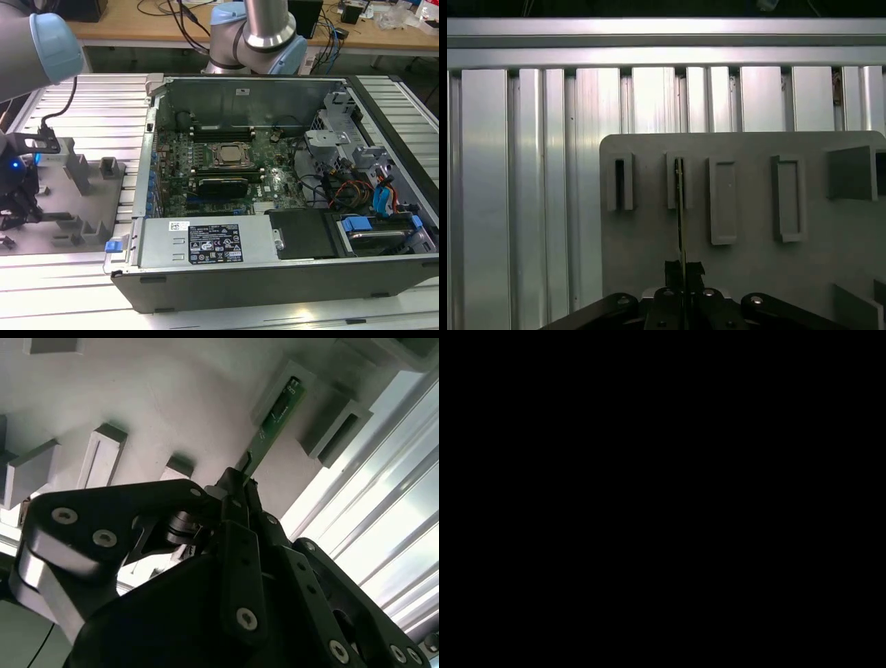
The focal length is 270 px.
The ram at x=278, y=410 is how far from point x=360, y=433?

around 65 mm

depth of point x=215, y=542

around 94 mm

How far is point x=405, y=546 from me, looking through this camera?

around 214 mm

Which is nearer to the camera, would you say: the ram at x=278, y=410 or the grey holder at x=106, y=453?

the ram

